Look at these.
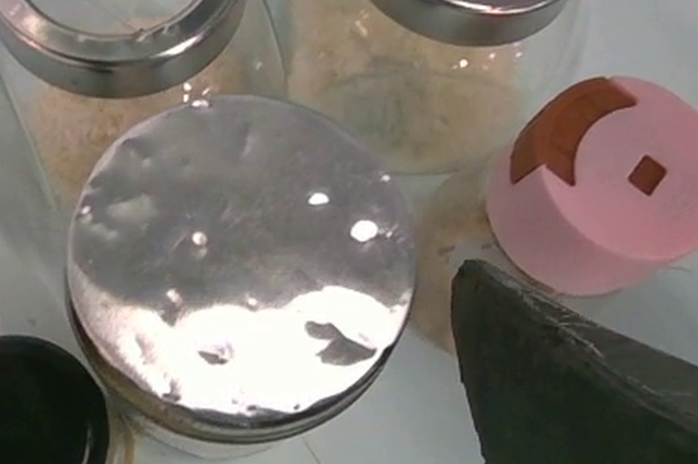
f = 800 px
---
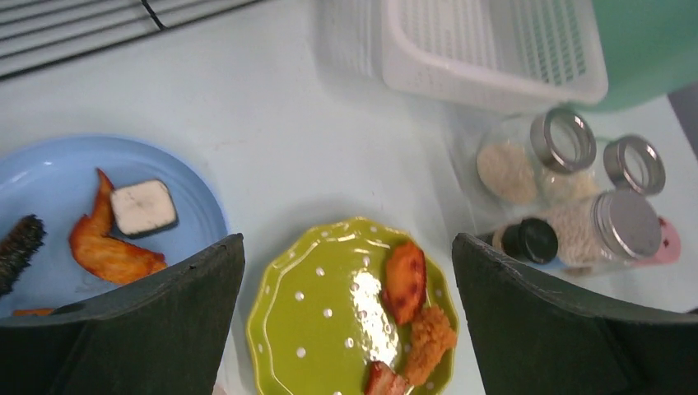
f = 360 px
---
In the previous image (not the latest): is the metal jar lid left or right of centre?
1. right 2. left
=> 2. left
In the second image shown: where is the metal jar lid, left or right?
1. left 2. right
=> 2. right
